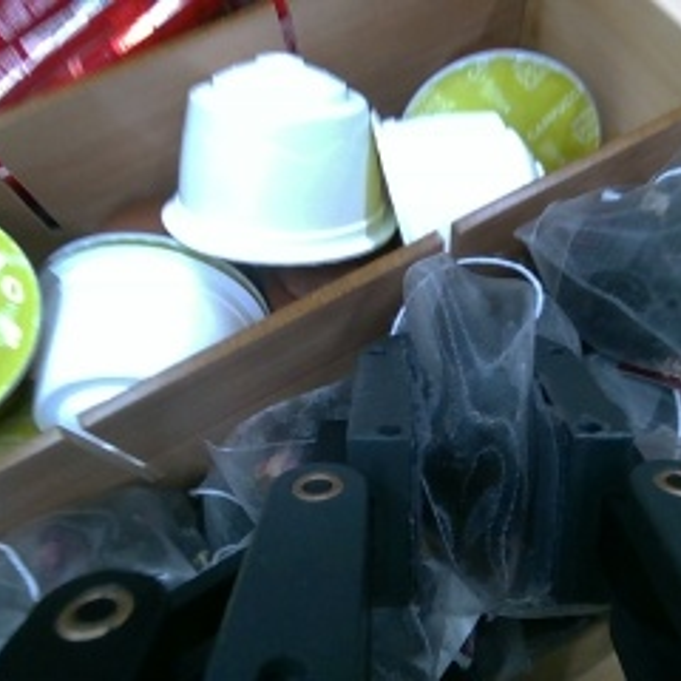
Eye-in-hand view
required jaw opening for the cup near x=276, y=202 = 0.041 metres
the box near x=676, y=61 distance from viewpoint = 0.131 metres
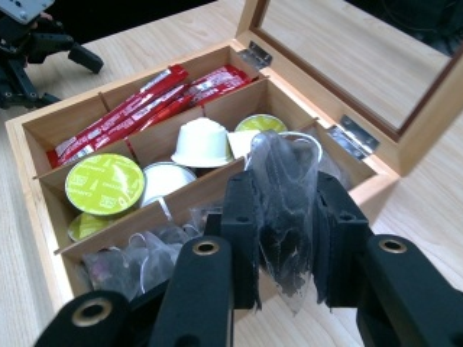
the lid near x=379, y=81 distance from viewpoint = 0.239 metres
